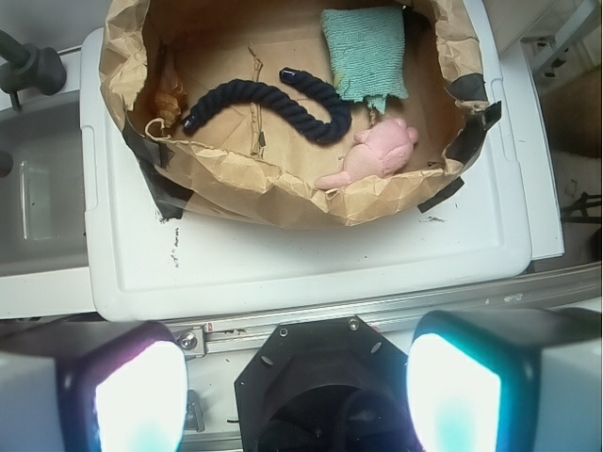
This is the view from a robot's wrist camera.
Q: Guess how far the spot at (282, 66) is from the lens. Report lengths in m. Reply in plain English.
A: From the lens, the spot at (282, 66) is about 0.282m away.
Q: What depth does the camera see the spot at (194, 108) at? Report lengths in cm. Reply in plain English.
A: From the viewpoint of this photo, the spot at (194, 108) is 27.2cm away.
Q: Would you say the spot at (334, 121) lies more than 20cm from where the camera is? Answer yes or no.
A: yes
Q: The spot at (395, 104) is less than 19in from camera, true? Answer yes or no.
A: yes
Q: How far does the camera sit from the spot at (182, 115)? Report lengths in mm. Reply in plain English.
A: The spot at (182, 115) is at a depth of 279mm.
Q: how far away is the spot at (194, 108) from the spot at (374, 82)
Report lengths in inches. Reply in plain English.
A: The spot at (374, 82) and the spot at (194, 108) are 6.2in apart.
